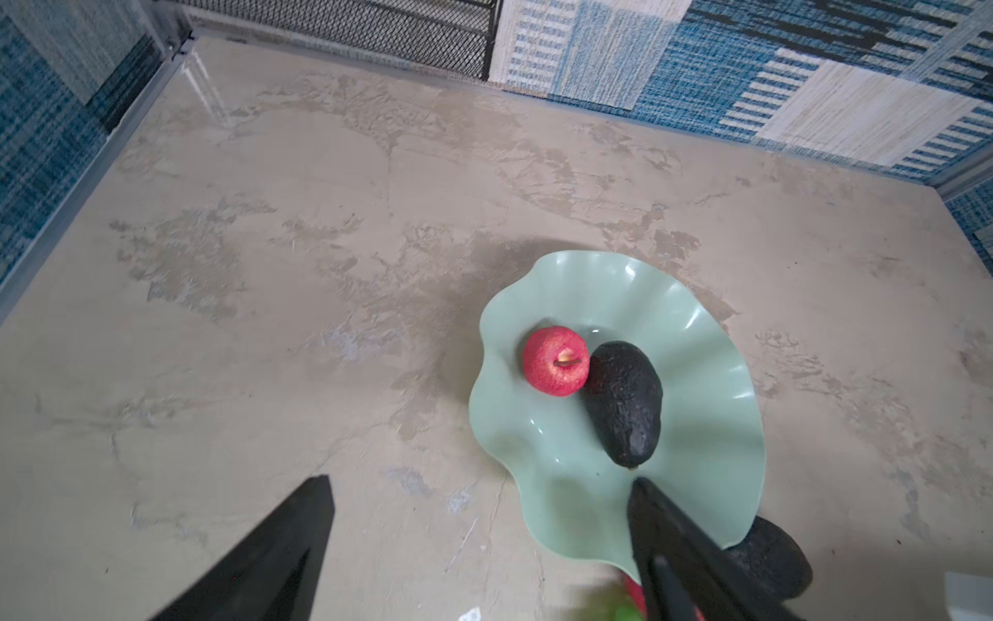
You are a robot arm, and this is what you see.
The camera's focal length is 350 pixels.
Out of the red apple at x=556, y=354 and the pale green fruit bowl, the one further from the camera is the pale green fruit bowl.
The real-world width of the red apple at x=556, y=354 is close to 53 millimetres.
As the crow flies, the red apple at x=556, y=354 to the pale green fruit bowl at x=601, y=294 is 83 millimetres.
